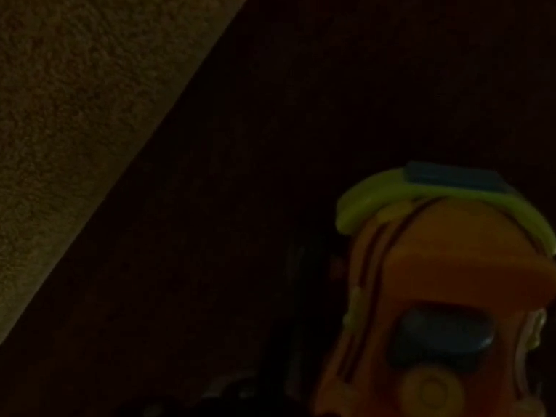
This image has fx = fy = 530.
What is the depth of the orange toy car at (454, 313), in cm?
16.3
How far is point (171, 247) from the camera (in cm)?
20.4
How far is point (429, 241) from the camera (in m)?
0.151
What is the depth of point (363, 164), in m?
0.190
